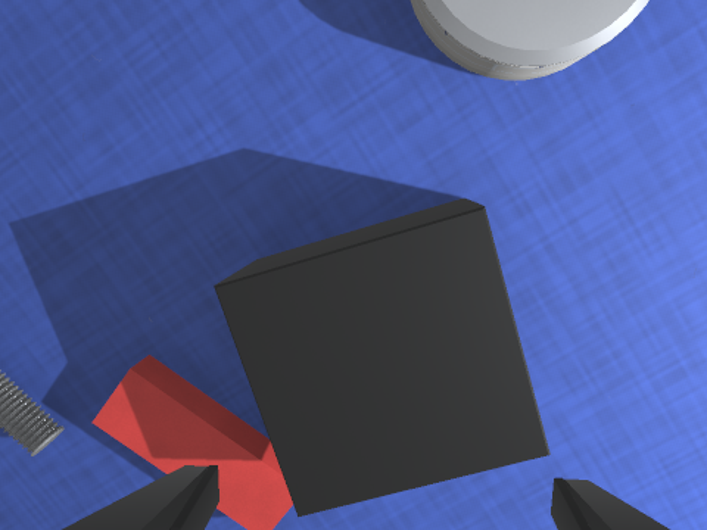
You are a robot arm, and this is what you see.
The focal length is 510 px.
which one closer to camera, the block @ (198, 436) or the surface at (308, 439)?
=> That's the surface at (308, 439).
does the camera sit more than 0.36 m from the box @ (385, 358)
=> No
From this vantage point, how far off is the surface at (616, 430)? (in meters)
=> About 0.217 m.
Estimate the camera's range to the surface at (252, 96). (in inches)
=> 8.1 in.
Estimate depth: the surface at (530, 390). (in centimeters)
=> It's roughly 16.3 cm from the lens.
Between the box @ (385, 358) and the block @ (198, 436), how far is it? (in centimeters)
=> Roughly 10.0 cm.
